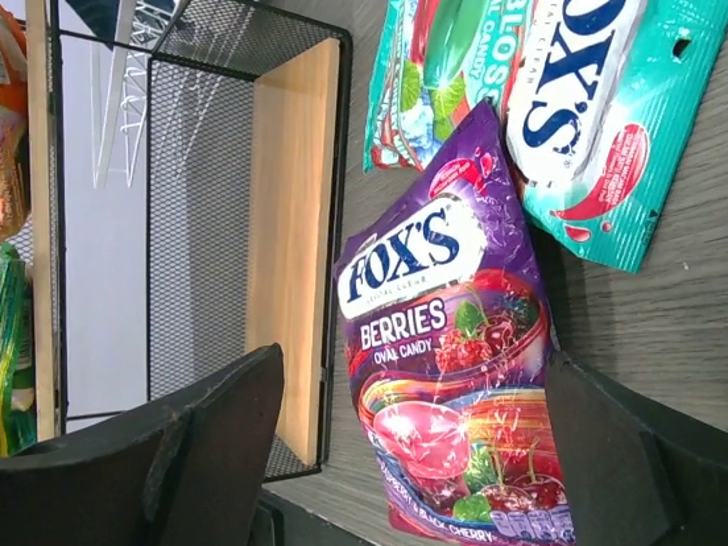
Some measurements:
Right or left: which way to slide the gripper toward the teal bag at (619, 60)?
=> Right, judging by the image.
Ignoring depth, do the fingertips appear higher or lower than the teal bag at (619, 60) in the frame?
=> In the frame, the fingertips appear lower than the teal bag at (619, 60).
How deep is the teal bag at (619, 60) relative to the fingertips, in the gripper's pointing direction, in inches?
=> Roughly 2.8in.
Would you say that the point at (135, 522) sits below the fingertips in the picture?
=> Yes.
